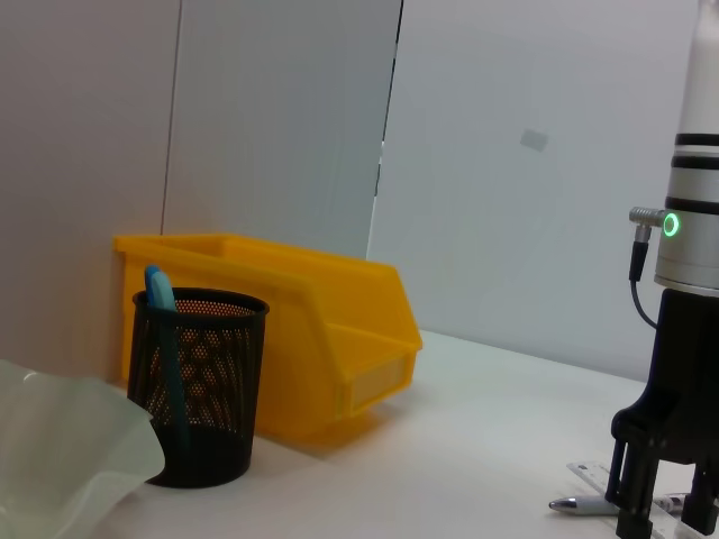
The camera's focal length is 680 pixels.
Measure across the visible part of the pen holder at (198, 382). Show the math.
Real size ≈ 13.0 cm
Opposite edges: (178, 487), (202, 289)
Size in the image = sqrt((202 - 178)^2 + (487 - 289)^2) = 199 px
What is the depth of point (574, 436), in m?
0.585
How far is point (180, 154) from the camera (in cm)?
58.9
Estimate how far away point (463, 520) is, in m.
0.410
